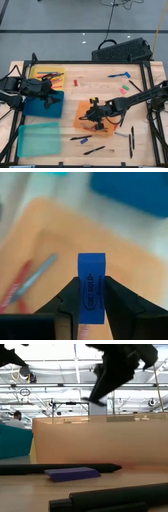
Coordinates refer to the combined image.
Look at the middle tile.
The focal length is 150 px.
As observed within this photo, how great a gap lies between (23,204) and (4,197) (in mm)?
31

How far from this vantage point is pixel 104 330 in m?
0.21

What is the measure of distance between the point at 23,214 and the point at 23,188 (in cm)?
4.7

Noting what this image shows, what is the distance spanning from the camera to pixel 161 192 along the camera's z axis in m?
0.24

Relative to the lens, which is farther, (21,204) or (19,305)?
(21,204)

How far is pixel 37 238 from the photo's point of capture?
0.734 feet

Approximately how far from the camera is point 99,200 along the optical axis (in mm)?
272

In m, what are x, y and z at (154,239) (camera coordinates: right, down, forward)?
(0.127, -0.030, 0.280)

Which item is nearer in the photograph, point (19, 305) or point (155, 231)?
point (19, 305)

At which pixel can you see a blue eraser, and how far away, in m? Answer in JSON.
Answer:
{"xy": [92, 286], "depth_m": 0.101}

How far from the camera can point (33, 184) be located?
0.25 meters

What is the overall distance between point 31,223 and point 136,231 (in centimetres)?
17.9

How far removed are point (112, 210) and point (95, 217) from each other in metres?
0.04

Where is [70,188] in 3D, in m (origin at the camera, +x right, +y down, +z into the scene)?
(-0.024, -0.117, 0.263)

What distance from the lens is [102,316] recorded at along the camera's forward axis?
10.3cm

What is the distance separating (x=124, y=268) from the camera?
0.25 metres

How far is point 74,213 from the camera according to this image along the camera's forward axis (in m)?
0.25

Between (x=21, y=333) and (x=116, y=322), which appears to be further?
(x=116, y=322)
